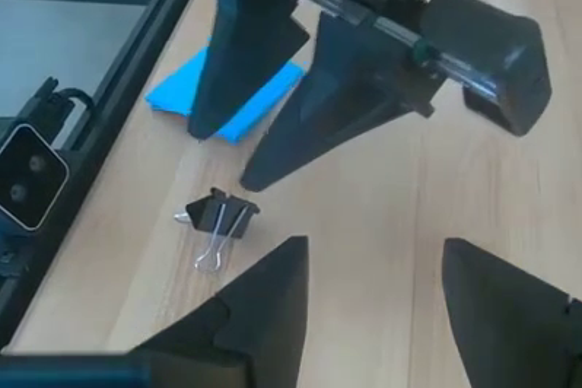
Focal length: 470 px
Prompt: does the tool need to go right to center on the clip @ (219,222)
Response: No.

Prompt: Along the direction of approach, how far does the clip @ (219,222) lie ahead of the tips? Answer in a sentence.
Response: Looking down the gripper's axis, the fingertips are behind the clip @ (219,222) by 4.5 in.

